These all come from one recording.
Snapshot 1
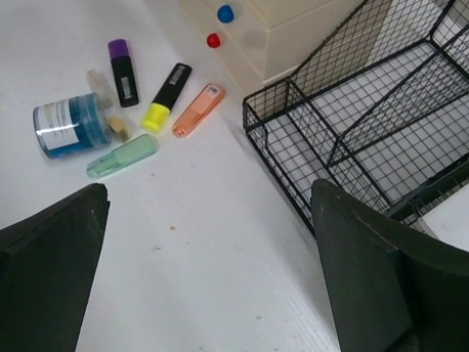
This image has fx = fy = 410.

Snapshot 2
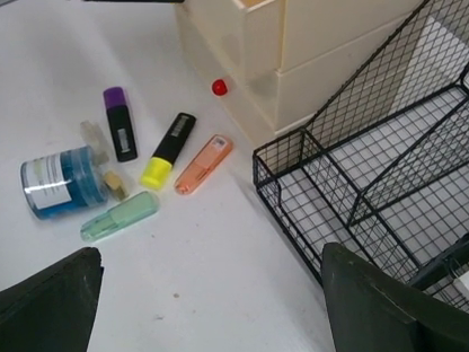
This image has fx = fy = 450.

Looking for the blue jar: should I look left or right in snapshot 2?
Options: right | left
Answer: left
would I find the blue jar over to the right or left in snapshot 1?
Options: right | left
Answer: left
